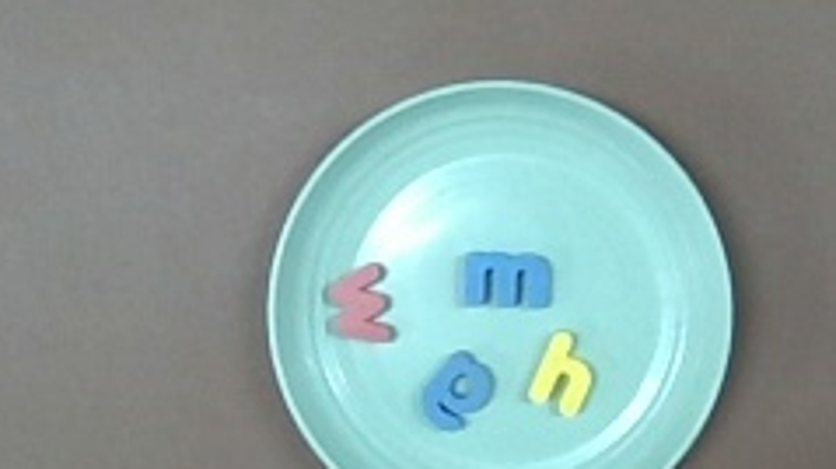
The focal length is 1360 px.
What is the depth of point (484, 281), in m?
0.60
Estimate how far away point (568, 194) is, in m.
0.60
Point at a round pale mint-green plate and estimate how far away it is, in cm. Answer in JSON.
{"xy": [526, 218], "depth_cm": 60.0}
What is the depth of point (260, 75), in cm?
60.3
